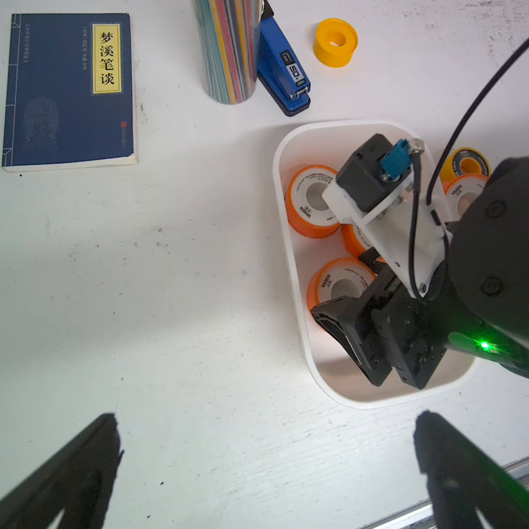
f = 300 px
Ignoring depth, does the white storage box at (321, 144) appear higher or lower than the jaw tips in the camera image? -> higher
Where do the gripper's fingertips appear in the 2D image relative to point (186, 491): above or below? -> above
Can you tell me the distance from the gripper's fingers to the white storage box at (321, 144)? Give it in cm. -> 27.0 cm
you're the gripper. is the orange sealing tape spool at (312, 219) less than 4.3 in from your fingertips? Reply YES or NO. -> NO
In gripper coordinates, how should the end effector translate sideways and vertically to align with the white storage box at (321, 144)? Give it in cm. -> 4.6 cm right and 5.0 cm up
